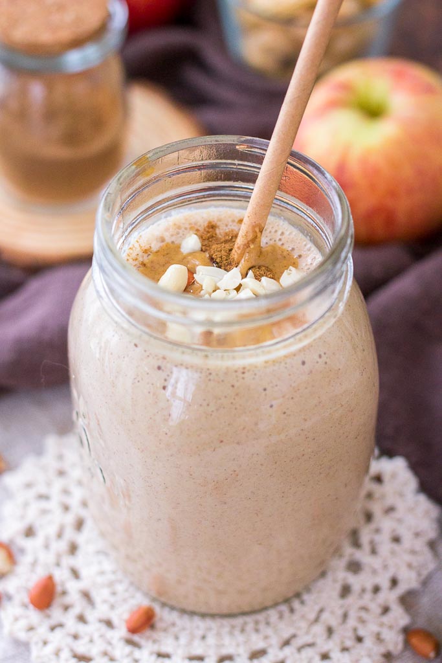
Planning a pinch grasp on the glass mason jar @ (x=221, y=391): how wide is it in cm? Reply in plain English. 8.7 centimetres, roughly.
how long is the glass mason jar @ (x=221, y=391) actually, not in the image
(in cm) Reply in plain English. Approximately 13.6 centimetres.
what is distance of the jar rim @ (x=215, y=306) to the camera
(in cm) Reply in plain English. About 31.0 centimetres from the camera.
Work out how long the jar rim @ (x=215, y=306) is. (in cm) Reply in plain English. Roughly 7.0 centimetres.
